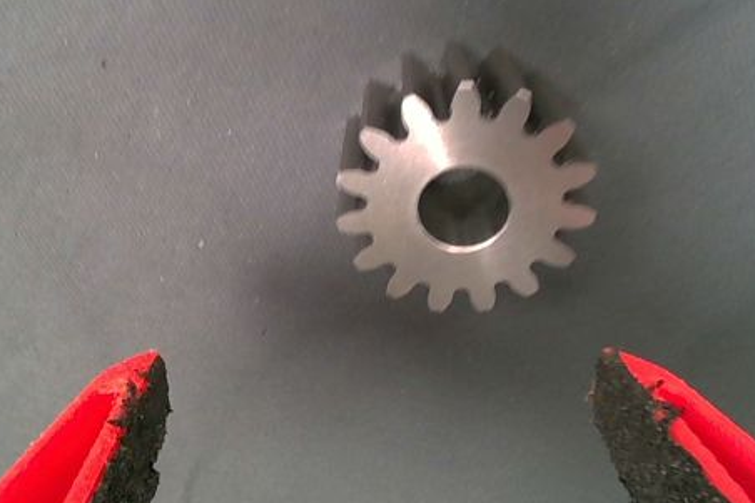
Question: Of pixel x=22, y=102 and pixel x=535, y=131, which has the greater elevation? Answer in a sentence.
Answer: The one that's higher is pixel x=535, y=131.

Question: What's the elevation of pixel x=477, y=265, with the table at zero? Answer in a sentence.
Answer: Relative to the table, the height of pixel x=477, y=265 is 2.5 cm.

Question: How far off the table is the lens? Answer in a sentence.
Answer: The camera is 11.8 cm above the table.

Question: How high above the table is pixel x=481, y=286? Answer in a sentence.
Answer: Pixel x=481, y=286 is 2.4 cm above the table.

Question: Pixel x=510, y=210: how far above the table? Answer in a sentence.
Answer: Relative to the table, the height of pixel x=510, y=210 is 2.5 cm.

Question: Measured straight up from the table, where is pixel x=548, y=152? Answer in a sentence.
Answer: Measured up from the table, pixel x=548, y=152 is at 2.5 cm.

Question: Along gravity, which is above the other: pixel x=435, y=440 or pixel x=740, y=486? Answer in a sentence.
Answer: The one that's higher is pixel x=740, y=486.

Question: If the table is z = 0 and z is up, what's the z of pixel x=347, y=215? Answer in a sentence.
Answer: Relative to the table, the height of pixel x=347, y=215 is 2.4 cm.

